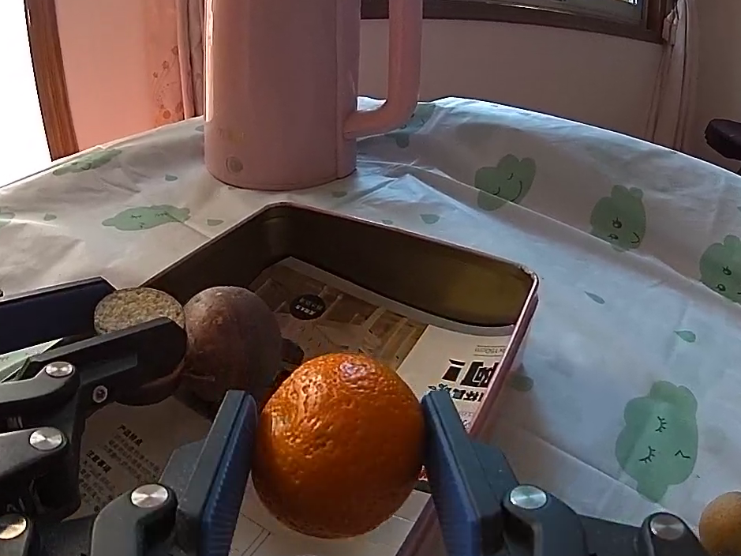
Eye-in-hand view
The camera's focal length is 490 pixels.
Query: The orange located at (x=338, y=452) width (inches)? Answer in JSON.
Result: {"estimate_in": 1.5}
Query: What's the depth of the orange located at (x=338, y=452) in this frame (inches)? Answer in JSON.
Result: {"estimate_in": 3.7}
